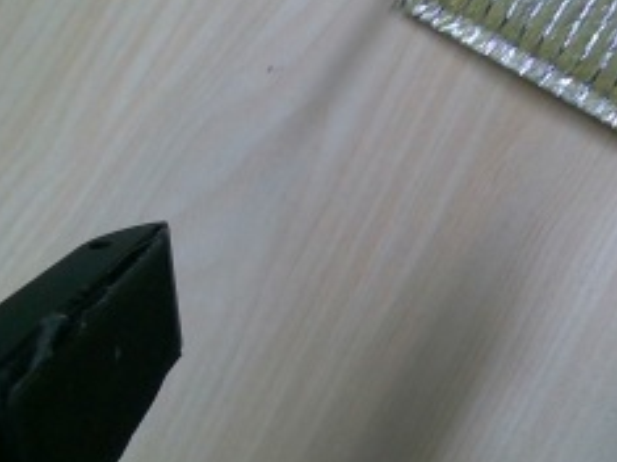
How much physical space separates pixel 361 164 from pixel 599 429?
0.105 metres

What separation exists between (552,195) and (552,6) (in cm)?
6.3

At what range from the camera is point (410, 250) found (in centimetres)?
17.0

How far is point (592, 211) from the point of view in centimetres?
16.3

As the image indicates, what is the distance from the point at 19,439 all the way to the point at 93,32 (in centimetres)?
16.3

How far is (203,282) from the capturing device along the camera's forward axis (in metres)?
0.178

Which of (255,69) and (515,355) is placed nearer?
(515,355)

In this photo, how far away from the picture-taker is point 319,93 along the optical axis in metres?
0.182

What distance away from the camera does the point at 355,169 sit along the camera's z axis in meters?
0.176

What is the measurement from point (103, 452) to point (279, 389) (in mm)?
96

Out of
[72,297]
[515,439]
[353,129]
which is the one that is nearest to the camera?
[72,297]

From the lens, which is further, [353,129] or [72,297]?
[353,129]

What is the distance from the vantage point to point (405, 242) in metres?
0.171

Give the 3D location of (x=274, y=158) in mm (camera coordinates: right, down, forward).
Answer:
(-10, -23, 181)

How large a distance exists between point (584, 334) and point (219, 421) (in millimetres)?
109

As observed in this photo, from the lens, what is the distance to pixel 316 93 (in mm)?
182

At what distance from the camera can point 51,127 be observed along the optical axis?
7.60 inches

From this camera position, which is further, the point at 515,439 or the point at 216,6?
the point at 216,6

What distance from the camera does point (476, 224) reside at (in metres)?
0.168

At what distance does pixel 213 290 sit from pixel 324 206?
1.62 inches

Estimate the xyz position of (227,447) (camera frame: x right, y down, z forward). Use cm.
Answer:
(-2.2, 6.2, 17.0)

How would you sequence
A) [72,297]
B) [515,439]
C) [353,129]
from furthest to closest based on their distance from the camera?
[353,129], [515,439], [72,297]

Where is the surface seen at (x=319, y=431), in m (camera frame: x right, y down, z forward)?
(0.004, 0.058, 0.167)
